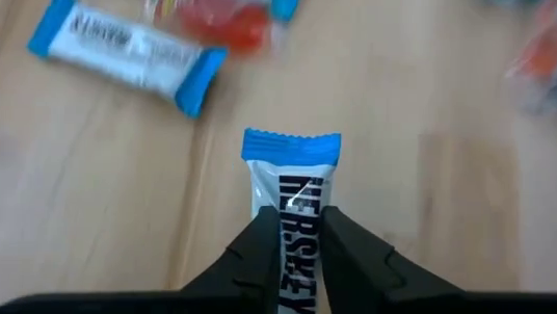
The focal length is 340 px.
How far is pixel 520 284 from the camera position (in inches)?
5.42

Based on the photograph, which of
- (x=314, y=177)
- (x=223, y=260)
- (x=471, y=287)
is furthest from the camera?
(x=471, y=287)

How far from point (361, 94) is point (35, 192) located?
0.501ft

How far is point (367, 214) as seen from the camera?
0.473 ft

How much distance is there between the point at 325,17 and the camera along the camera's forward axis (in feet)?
0.570

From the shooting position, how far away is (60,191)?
142 mm

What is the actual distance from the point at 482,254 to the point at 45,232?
0.602 ft

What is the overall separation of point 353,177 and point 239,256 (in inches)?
3.54

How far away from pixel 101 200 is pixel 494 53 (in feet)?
0.652

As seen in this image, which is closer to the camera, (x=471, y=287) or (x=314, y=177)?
(x=314, y=177)

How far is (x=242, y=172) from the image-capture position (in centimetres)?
14.8

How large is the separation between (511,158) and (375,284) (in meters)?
0.130

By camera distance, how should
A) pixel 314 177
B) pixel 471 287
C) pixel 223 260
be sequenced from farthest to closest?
pixel 471 287
pixel 314 177
pixel 223 260

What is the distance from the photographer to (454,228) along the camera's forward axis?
0.144 meters

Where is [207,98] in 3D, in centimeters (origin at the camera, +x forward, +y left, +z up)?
(15.8, 3.4, 2.8)

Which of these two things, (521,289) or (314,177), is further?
(521,289)

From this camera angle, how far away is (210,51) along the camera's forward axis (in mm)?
153

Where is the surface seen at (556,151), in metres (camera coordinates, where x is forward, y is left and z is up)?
(0.156, -0.127, 0.003)

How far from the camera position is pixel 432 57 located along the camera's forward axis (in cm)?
16.9

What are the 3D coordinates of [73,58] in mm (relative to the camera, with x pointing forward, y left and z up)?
(150, 93, 45)

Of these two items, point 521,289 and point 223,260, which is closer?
point 223,260

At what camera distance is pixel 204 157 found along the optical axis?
0.489 ft

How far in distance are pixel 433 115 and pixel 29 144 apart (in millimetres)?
186
